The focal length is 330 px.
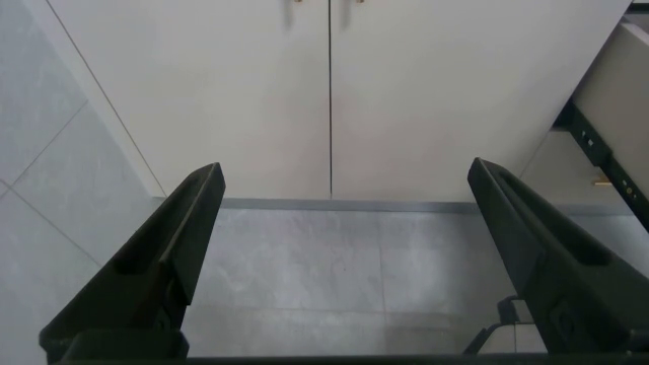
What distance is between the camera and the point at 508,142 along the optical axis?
0.62 meters

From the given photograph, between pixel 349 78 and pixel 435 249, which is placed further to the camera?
pixel 435 249

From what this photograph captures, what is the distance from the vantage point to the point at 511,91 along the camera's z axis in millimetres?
539

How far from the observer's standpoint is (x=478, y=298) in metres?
0.71

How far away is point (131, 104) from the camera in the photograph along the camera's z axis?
22.27 inches

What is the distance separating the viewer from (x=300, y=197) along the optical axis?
2.467 feet

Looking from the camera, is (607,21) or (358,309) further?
(358,309)

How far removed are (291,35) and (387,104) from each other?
194 millimetres

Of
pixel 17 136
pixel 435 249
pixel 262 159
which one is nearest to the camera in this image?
pixel 17 136

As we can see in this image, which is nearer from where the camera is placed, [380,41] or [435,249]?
[380,41]

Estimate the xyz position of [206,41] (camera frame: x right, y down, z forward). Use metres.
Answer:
(-0.170, -0.210, 0.482)

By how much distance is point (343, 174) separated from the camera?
69.7cm

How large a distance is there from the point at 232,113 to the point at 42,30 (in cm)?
28.3

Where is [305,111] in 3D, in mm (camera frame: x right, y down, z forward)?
(-30, -128, 574)

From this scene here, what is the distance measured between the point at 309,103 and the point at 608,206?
0.77m

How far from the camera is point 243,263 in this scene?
29.67 inches

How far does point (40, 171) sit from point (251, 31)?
37.1 centimetres

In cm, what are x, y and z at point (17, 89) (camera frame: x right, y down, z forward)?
(-41.3, -12.9, 44.5)

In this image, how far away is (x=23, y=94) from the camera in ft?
1.48

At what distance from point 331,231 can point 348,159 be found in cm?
22.9

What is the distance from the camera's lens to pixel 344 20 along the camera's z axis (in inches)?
18.07

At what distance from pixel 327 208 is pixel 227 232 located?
25.4cm

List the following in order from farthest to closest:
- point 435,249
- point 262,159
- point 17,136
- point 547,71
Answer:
point 435,249
point 262,159
point 547,71
point 17,136
